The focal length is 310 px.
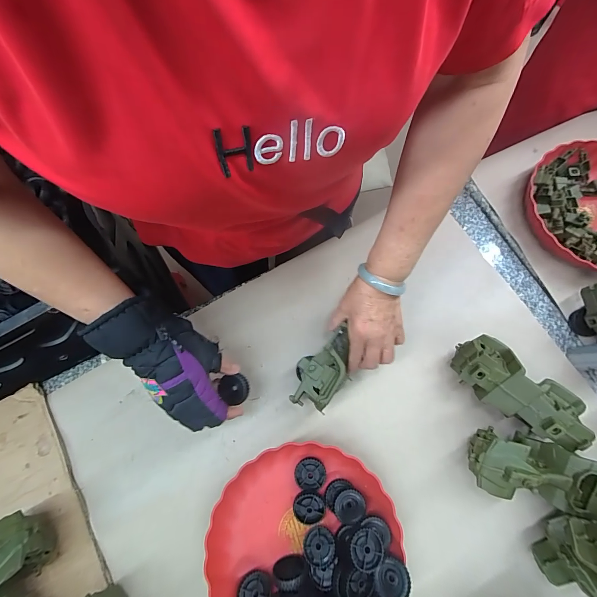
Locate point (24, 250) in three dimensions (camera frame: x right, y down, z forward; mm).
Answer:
(-238, -42, 269)

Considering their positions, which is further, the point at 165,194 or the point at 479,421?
the point at 479,421

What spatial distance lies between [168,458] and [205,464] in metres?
0.059

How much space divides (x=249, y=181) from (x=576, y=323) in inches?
23.70

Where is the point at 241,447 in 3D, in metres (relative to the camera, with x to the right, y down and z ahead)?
(-0.085, 0.221, 0.459)

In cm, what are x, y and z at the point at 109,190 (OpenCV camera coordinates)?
(-10.9, -6.2, 17.8)

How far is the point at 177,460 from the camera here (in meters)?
0.463

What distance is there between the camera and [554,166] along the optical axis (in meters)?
0.573

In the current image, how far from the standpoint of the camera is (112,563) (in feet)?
1.380

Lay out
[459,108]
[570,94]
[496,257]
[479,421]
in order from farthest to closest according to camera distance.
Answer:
[570,94] > [496,257] > [479,421] > [459,108]

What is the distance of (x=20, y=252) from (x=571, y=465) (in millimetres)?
666

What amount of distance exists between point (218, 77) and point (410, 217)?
10.03 inches

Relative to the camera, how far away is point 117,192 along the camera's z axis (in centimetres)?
18.0

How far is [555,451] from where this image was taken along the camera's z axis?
0.423 meters

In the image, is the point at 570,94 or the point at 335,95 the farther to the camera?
the point at 570,94

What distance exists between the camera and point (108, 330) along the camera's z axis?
0.317 metres

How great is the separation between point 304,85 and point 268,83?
0.019 meters

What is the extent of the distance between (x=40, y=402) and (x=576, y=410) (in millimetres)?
782

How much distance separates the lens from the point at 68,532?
0.431 meters

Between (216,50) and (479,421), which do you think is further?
(479,421)

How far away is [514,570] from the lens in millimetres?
430

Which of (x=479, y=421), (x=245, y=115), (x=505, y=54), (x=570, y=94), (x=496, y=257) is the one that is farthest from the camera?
(x=570, y=94)

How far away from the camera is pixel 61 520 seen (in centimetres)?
43.5
